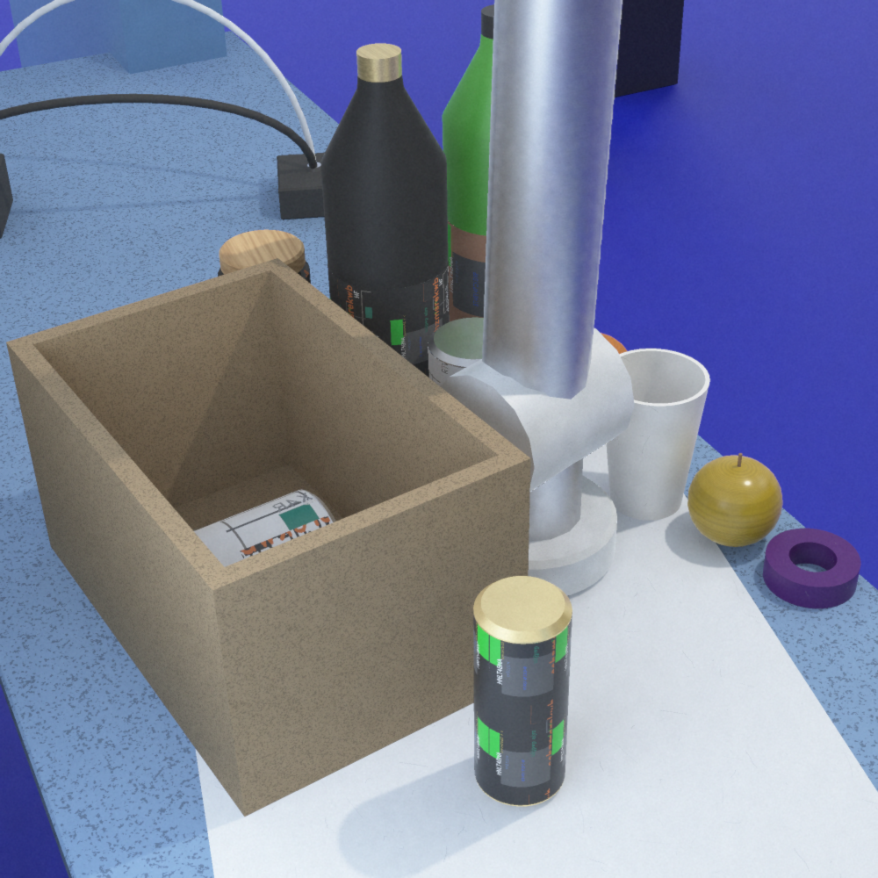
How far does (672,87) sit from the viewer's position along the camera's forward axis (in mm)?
3530

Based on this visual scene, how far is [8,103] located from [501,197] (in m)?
1.08

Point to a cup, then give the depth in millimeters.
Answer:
(657, 433), 997 millimeters

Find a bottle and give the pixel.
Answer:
(387, 211)

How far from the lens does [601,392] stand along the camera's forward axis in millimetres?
935

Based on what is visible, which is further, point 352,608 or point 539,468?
point 539,468

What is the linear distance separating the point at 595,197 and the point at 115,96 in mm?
671

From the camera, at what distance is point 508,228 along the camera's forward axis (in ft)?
2.79

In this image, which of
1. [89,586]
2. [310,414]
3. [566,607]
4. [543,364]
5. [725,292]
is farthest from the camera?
[725,292]

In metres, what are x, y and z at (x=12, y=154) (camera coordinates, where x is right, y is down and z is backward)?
(-0.474, -0.317, -1.614)

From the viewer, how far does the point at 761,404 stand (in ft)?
7.80

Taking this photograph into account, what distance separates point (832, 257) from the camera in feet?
9.16

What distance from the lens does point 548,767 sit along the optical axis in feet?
2.68

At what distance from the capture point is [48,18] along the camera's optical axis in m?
2.18

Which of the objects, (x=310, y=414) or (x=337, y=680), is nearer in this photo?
(x=337, y=680)

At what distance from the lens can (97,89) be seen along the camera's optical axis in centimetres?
177.0

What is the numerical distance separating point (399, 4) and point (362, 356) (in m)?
3.35

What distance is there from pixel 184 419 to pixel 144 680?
20.1 centimetres

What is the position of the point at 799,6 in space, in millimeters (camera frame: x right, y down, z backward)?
(994, -1192, -4004)
